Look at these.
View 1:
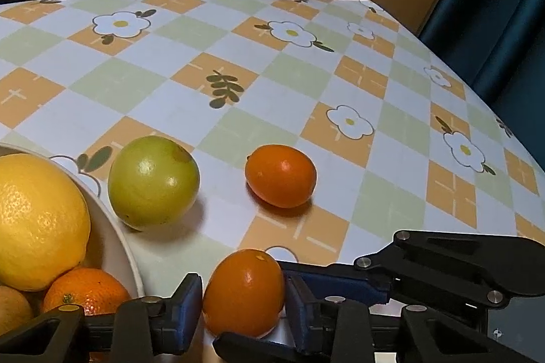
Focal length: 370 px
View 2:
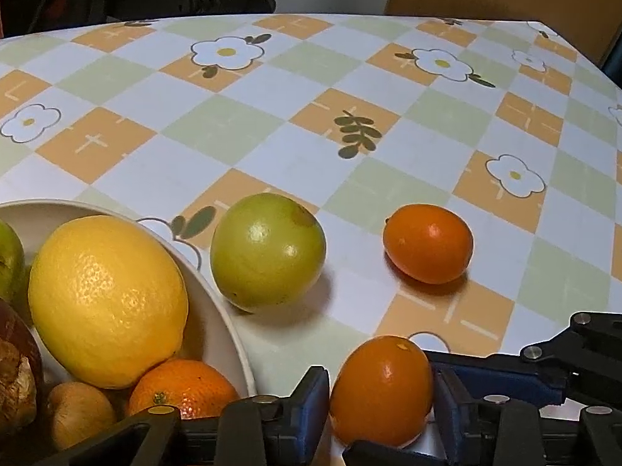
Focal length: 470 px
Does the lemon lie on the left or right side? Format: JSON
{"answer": "left"}
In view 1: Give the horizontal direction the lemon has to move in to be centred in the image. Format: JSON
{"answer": "right"}
